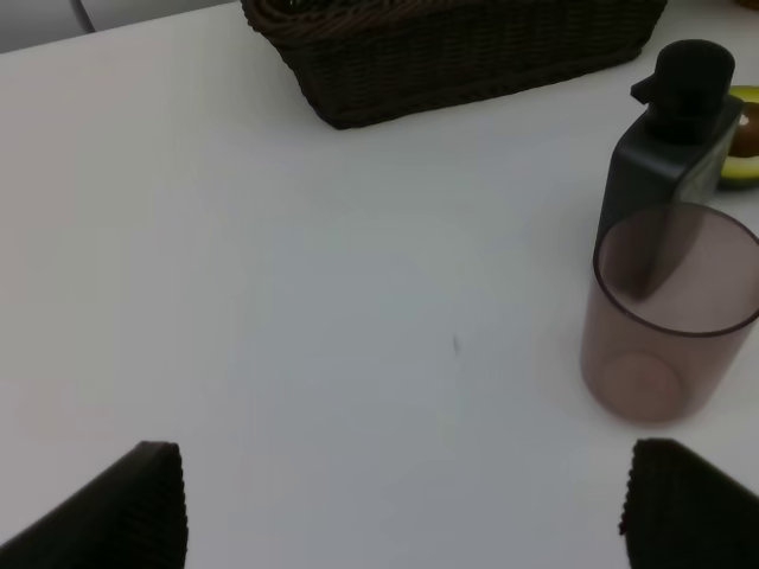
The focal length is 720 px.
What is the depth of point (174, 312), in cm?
42.4
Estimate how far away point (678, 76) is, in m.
0.322
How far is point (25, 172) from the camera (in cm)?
50.1
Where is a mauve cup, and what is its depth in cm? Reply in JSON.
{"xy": [673, 305], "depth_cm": 36.3}
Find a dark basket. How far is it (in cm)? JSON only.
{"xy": [372, 62], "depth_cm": 46.3}
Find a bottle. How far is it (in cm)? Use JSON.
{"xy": [670, 154], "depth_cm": 33.9}
